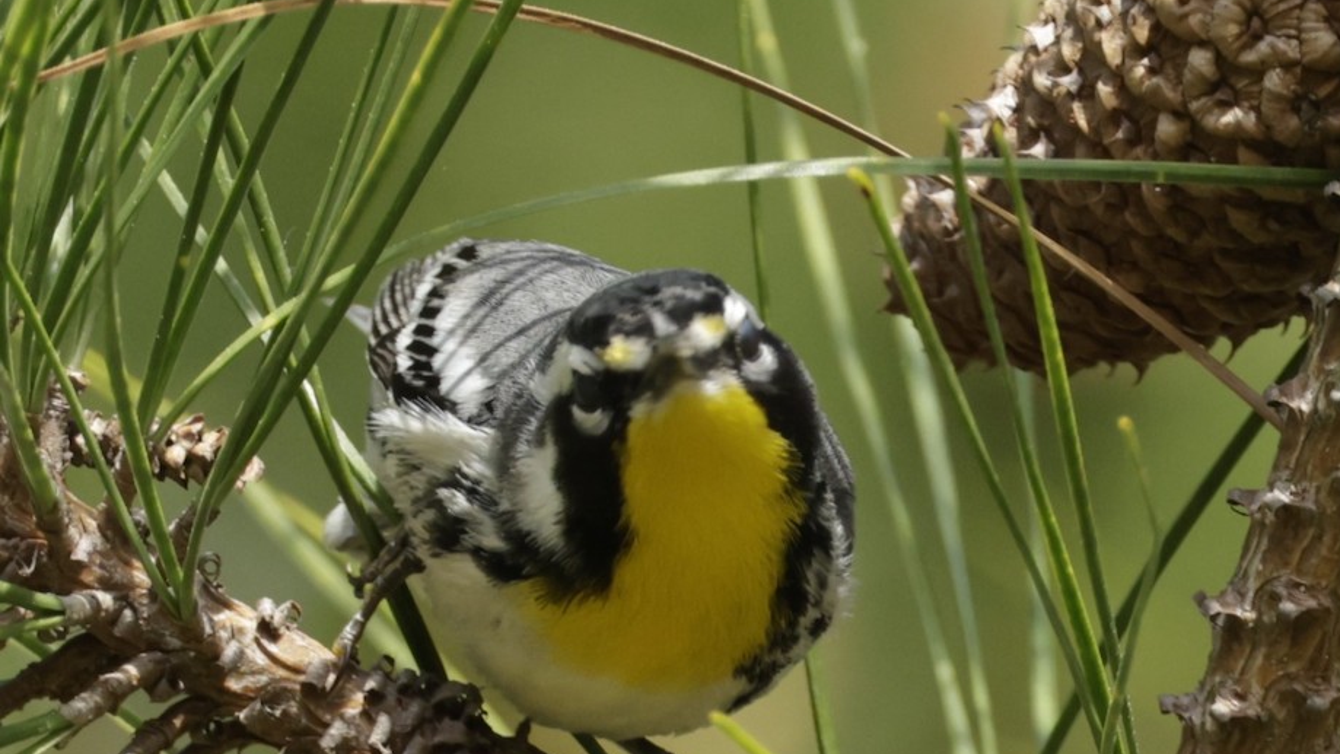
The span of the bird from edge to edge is 5 cm.
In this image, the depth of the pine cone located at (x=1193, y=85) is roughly 28 cm.
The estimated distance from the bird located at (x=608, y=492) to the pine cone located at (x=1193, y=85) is 8 cm.
